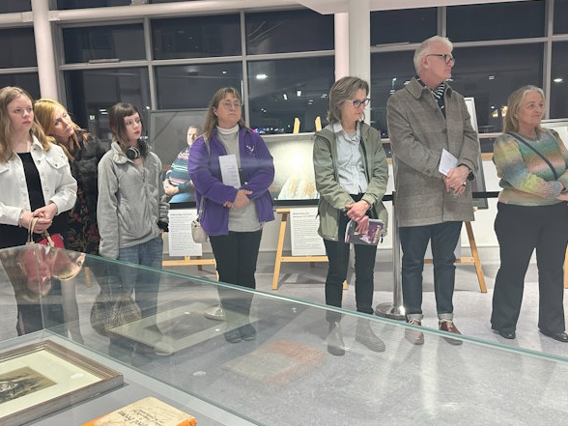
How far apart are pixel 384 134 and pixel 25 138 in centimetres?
527

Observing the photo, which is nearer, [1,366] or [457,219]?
[1,366]

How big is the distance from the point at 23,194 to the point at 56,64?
17.7ft

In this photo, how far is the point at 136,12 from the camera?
6.66 meters

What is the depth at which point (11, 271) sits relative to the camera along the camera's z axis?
1.50 m

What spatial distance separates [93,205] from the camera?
279 centimetres

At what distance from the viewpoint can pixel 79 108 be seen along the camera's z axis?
24.1ft

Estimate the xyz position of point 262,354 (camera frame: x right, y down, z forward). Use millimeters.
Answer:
(-39, 248, 900)

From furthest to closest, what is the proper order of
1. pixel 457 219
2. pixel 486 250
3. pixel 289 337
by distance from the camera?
pixel 486 250 > pixel 457 219 > pixel 289 337

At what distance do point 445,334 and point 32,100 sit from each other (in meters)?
2.40

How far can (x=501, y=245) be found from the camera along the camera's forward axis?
3039 millimetres

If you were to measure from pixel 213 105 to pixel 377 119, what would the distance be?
14.9 ft

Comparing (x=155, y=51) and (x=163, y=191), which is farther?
(x=155, y=51)

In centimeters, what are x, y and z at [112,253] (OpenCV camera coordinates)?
(-88, 21, 259)

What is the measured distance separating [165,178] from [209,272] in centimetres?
103

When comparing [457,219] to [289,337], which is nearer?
[289,337]

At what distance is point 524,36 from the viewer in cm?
654

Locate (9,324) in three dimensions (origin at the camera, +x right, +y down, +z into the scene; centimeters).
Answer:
(-69, 28, 125)

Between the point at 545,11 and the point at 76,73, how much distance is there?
20.5 feet

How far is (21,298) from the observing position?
134 centimetres

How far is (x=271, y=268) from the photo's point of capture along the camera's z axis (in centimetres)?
504

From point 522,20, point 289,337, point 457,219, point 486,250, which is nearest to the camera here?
point 289,337

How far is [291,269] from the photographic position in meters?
4.96
